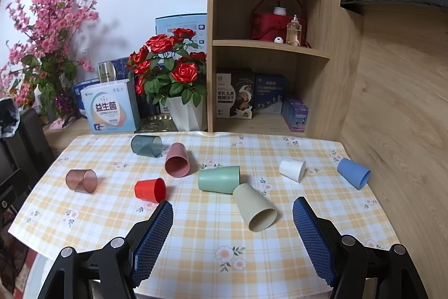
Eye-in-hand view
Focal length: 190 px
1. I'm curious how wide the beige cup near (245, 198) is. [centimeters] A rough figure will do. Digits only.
7
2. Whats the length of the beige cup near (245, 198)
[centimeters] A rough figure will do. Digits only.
12
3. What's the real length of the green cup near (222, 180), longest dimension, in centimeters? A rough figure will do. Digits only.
10
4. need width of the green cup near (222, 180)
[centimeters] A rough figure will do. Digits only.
6
